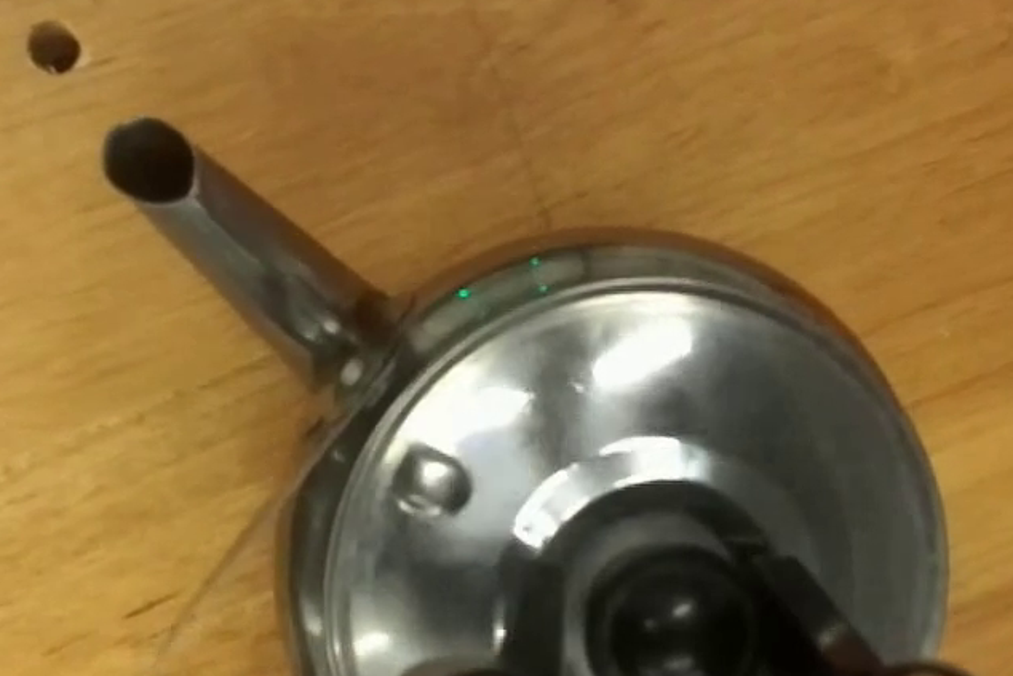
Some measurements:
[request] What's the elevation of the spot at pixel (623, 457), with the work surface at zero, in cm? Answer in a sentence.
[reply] Its height is 8.3 cm.
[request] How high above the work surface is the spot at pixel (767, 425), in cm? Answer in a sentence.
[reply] Its height is 8.1 cm.
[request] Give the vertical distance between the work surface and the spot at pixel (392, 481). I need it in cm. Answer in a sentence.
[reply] Its height is 8.0 cm.
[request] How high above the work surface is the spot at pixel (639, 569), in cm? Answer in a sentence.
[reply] Its height is 9.6 cm.
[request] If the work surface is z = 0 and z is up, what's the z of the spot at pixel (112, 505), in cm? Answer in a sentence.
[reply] It's 0.0 cm up.
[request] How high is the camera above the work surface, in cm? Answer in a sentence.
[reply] The camera is at 24.7 cm.
